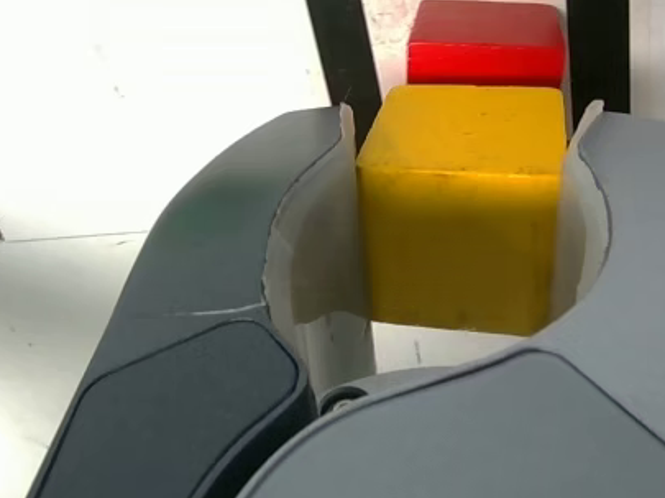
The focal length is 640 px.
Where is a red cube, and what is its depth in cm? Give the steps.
Location: (483, 43)
Edges: (409, 40), (565, 46)
Apparent size = √((565 − 409)² + (46 − 40)²) = 156 px
True size ≈ 4.0 cm
Distance = focal length × true size / apparent size = 640 × 4.0 / 156 = 16.4 cm
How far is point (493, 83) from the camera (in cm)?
16.5
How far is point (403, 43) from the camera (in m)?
0.208
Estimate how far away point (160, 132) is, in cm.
23.9
